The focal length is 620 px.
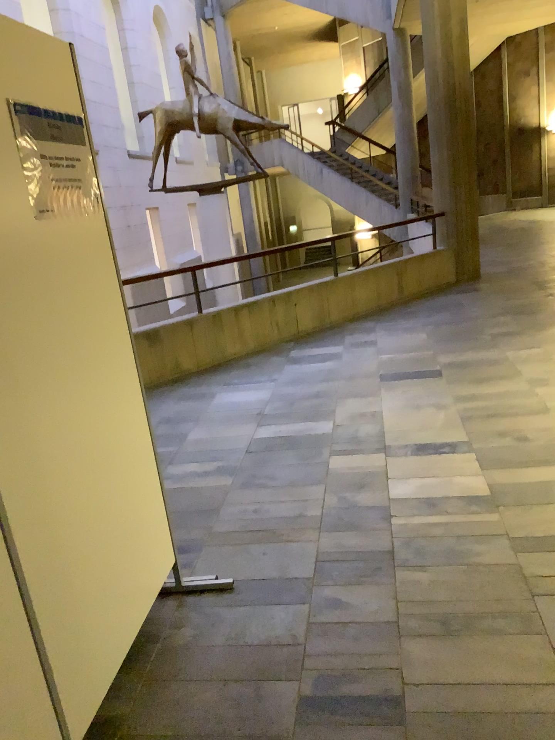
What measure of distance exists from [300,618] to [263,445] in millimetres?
1600

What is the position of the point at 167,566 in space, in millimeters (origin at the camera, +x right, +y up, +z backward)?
(-401, -757, -2275)

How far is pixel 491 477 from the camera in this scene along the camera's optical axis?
290 cm

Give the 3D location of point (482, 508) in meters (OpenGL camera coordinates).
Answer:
(0.88, -0.63, -2.63)

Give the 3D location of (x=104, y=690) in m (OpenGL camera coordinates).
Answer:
(-0.50, -0.96, -1.79)

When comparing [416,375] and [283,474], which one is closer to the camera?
[283,474]

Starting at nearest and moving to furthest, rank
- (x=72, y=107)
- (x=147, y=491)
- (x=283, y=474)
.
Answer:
(x=72, y=107)
(x=147, y=491)
(x=283, y=474)

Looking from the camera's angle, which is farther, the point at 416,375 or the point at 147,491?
the point at 416,375

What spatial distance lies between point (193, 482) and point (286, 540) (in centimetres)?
84

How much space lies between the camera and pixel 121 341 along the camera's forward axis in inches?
81.9

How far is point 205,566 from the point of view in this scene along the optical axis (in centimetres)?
249

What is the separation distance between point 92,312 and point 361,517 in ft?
4.96

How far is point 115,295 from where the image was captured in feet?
6.78

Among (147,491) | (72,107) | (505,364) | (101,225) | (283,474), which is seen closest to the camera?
(72,107)

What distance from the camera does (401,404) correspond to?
3953mm

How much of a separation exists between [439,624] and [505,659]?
0.23m

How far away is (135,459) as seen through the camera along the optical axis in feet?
6.84

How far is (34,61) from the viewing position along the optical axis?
64.8 inches

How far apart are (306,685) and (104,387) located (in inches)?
42.8

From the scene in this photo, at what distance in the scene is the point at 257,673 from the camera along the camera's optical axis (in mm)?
1910

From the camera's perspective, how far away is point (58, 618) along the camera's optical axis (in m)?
1.51

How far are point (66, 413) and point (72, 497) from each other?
0.22 metres

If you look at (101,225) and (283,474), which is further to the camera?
(283,474)
